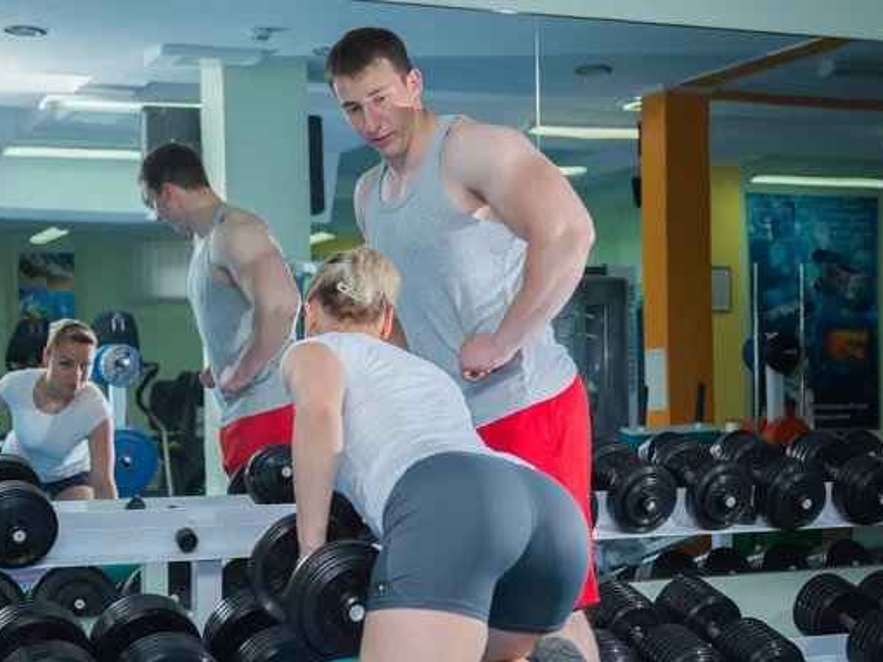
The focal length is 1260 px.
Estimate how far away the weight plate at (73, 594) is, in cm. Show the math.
Endpoints: (29, 592), (117, 592)
Actual size ≈ 23.9 cm
Apparent size = 117 − 29 = 88 px
Distance = focal length × actual size ÷ apparent size = 1260 × 23.9 ÷ 88 = 342.2 cm
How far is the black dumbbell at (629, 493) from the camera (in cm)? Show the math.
Endpoints: (627, 446), (627, 532)
Actual size ≈ 23.5 cm
Apparent size = 532 − 446 = 86 px
Distance = focal length × actual size ÷ apparent size = 1260 × 23.5 ÷ 86 = 344.3 cm
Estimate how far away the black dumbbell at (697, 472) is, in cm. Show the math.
Endpoints: (667, 431), (740, 522)
Actual size ≈ 32.8 cm
Apparent size = √((740 − 667)² + (522 − 431)²) = 117 px
Distance = focal length × actual size ÷ apparent size = 1260 × 32.8 ÷ 117 = 353.2 cm
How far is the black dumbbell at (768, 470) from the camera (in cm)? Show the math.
Endpoints: (712, 448), (820, 513)
Actual size ≈ 36.5 cm
Apparent size = √((820 − 712)² + (513 − 448)²) = 126 px
Distance = focal length × actual size ÷ apparent size = 1260 × 36.5 ÷ 126 = 365.0 cm
